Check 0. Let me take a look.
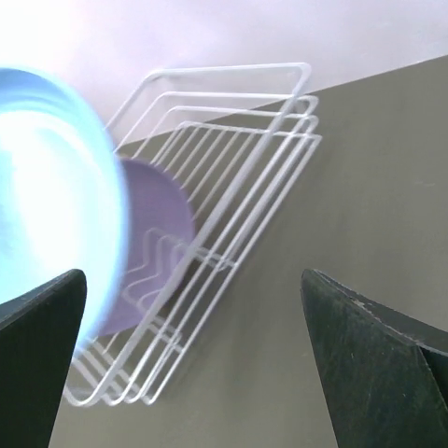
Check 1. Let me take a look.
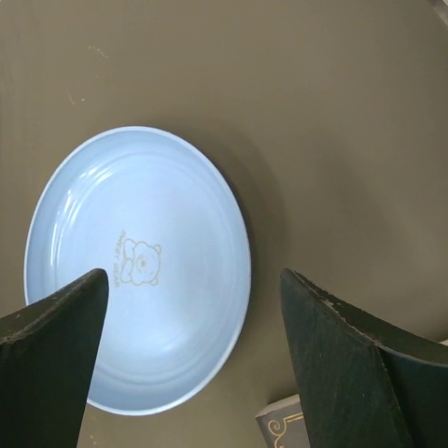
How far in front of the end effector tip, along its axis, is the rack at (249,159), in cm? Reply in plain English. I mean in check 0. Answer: 32.7 centimetres in the pointing direction.
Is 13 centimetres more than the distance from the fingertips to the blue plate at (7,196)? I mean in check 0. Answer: no
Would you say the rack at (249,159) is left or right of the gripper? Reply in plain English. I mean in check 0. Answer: For the rack at (249,159), it's right.
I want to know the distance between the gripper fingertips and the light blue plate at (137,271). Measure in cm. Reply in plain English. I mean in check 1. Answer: 12.4 centimetres away.
